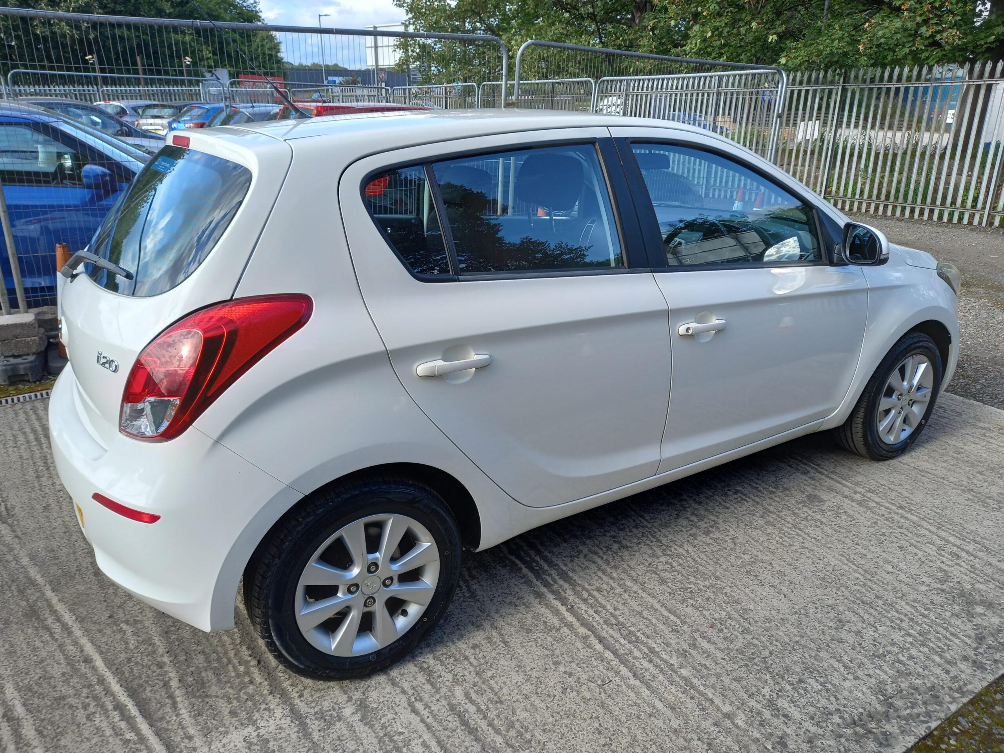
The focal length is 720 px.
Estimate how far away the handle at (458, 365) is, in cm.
189.1
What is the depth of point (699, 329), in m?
2.342
